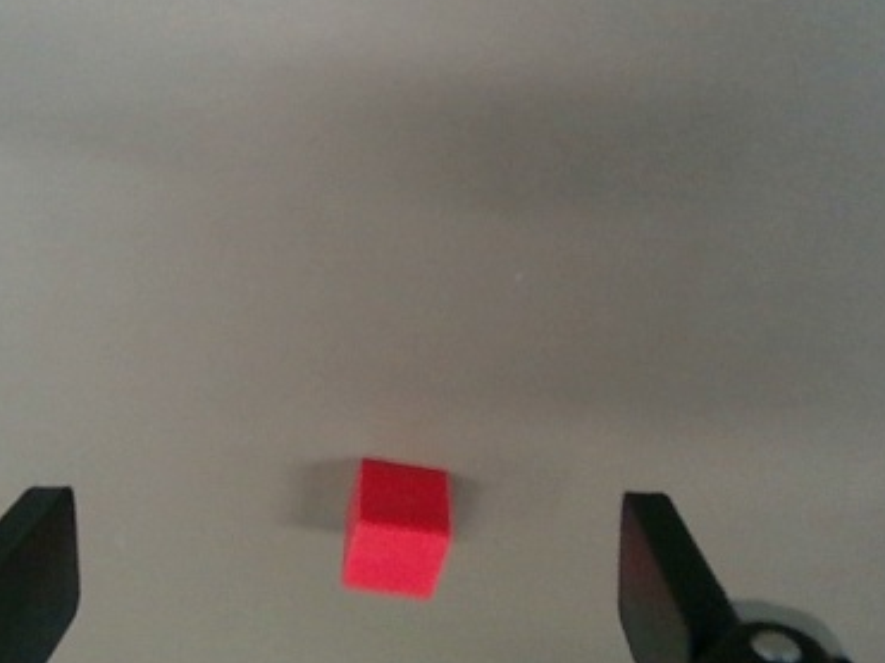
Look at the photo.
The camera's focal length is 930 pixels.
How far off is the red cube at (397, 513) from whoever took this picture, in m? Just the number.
0.35
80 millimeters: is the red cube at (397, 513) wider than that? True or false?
false
